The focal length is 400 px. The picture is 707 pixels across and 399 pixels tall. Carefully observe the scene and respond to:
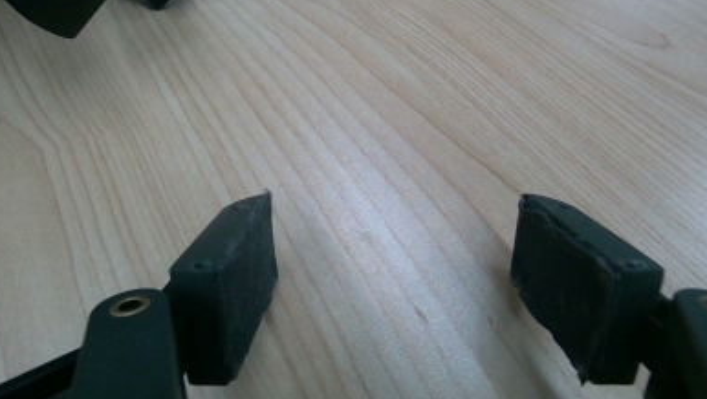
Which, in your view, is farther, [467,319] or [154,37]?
[154,37]

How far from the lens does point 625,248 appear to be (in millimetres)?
65

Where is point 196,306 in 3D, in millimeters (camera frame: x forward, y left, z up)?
(63, 25, -17)

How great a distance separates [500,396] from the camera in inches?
3.57

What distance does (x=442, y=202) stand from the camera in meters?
0.117

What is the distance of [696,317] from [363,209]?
7.8cm

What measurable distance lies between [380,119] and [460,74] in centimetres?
3.7

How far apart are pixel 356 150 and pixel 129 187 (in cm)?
7.0

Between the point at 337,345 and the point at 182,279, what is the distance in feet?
0.157

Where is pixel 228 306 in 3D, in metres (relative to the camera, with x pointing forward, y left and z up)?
(0.065, 0.020, -0.018)

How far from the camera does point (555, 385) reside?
9.2cm

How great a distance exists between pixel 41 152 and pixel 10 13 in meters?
0.081

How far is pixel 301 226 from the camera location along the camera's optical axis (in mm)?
114

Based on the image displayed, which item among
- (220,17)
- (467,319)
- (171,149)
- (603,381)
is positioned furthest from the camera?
(220,17)

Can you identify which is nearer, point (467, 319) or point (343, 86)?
point (467, 319)

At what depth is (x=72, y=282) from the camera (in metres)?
0.107

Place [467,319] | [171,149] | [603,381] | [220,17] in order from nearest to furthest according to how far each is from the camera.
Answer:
[603,381] < [467,319] < [171,149] < [220,17]

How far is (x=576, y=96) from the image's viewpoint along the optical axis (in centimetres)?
13.7

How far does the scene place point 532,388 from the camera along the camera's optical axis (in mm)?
91

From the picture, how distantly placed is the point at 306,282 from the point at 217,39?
0.106 meters

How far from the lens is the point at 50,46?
155 millimetres

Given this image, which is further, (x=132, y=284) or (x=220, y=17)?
(x=220, y=17)

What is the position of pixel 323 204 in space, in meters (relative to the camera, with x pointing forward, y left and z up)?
(0.117, 0.009, -0.001)
